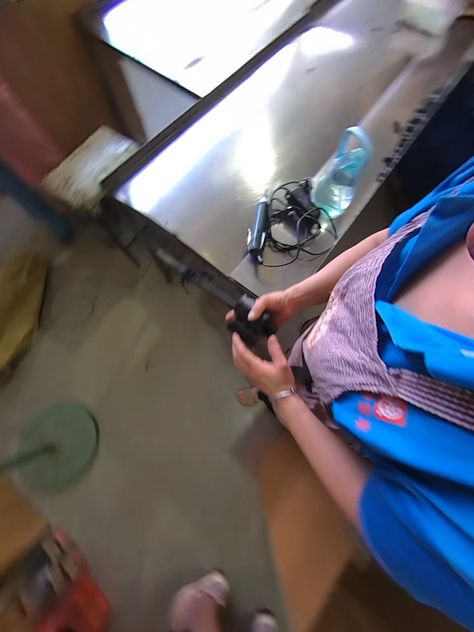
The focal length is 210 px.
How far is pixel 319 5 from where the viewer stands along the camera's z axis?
3.665ft

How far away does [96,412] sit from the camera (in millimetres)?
1444

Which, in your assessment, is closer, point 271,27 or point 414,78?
point 414,78

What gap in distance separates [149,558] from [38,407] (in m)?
1.044

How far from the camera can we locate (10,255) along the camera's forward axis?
1.245 m

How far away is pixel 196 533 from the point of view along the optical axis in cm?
119.2

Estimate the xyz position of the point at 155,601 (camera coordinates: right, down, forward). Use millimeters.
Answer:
(-388, 1353, 997)

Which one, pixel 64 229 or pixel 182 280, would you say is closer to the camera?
pixel 182 280

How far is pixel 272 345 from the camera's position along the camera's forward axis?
1.289 feet

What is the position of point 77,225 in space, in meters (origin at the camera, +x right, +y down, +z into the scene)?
(-0.969, -0.548, 1.277)

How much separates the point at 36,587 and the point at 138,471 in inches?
21.24

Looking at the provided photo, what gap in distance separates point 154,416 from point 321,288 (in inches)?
64.11

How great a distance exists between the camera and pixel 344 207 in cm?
68.8

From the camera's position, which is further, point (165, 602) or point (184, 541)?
point (184, 541)

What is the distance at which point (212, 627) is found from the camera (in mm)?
850

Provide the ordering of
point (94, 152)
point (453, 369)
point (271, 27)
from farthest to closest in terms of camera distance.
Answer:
point (271, 27)
point (94, 152)
point (453, 369)

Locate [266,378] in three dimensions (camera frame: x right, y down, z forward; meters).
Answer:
(0.053, 0.115, 0.385)

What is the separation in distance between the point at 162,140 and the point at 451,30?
1.641 m

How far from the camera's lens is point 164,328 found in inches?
66.31

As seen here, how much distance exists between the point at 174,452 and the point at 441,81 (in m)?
2.815

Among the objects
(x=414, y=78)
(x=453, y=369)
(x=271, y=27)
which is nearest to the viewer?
(x=453, y=369)

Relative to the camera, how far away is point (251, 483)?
1.413 m

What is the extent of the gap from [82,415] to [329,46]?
2743 millimetres
